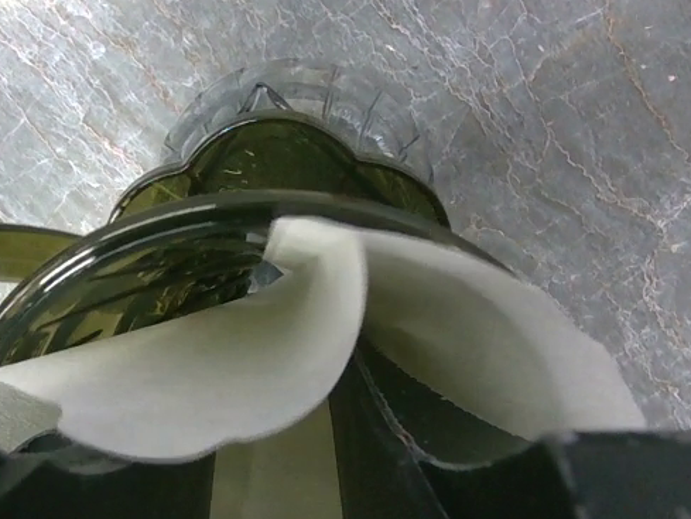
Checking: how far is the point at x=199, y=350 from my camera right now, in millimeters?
93 millimeters.
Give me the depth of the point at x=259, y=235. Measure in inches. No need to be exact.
4 inches.
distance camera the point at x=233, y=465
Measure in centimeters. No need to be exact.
12 centimeters.
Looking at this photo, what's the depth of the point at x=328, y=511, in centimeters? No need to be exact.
12 centimeters.
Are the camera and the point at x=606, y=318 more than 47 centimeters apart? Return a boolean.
False
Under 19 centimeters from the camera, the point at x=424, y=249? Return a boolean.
True
